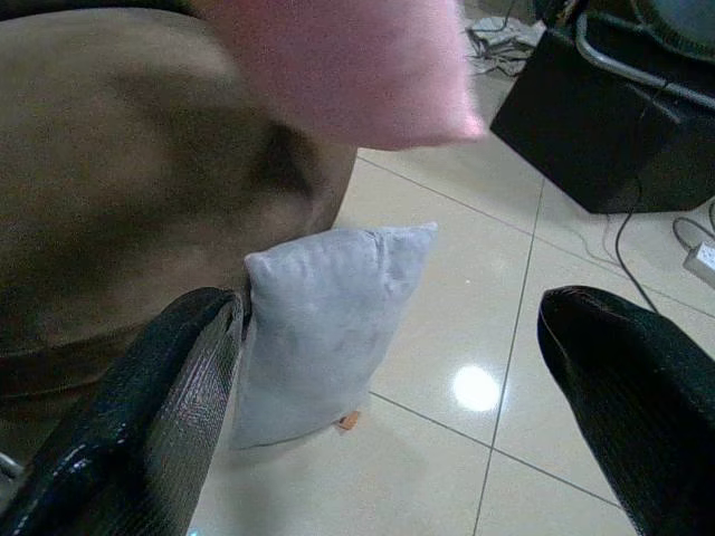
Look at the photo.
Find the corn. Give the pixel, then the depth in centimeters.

Corn not found.

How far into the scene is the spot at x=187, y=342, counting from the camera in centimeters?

7.3

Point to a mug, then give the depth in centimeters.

No mug in view.

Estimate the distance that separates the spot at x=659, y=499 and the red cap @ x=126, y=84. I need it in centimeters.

Not in the image.

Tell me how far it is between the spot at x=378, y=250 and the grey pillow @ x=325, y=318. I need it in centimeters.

10.6

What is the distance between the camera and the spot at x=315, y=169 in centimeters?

59.1

